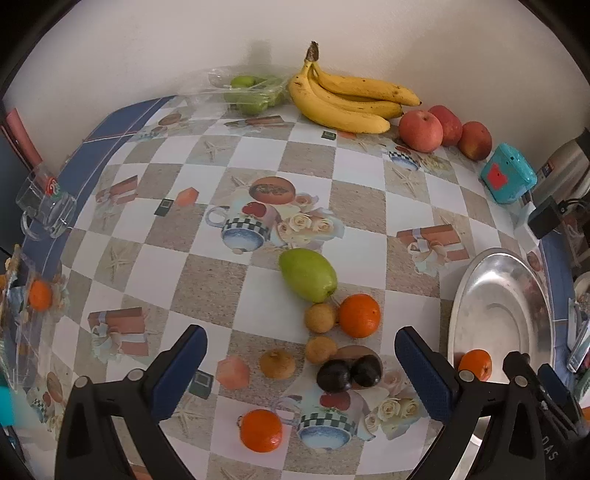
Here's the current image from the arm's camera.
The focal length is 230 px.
What distance separates point (183, 404) from the camera?
Answer: 0.153 meters
Need depth of point (309, 218) from the camera.
Answer: 0.232 meters
I'm wondering how far point (218, 405) is from point (229, 424).
Answer: 0.019 meters
Of point (152, 215) and point (262, 407), which sits deeper in the scene?
Answer: point (152, 215)
Of the two, point (448, 97) and point (218, 405), which one is farther back?
Answer: point (448, 97)
From where this photo was taken, how far away is point (229, 424)?
Answer: 0.149 meters
